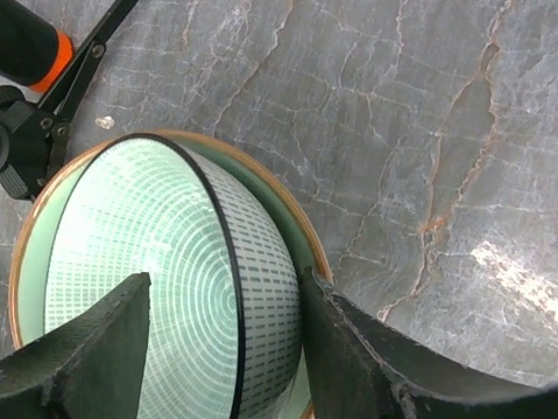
Q: Work out how far point x=326, y=165 is from the camera's viewpoint. No need to be exact. Write numbers in words.
A: Twenty-one centimetres
Q: How far back from the lens is point x=190, y=109? No need to be exact. Write numbers in words.
A: Twenty-three centimetres
Q: Tell me the distance from the camera to point x=488, y=121. No need to be exact. Write numbers in words.
A: Twenty centimetres
Q: Let me know the depth of point x=263, y=301. No need to be exact. Write numbers in words.
A: Thirteen centimetres
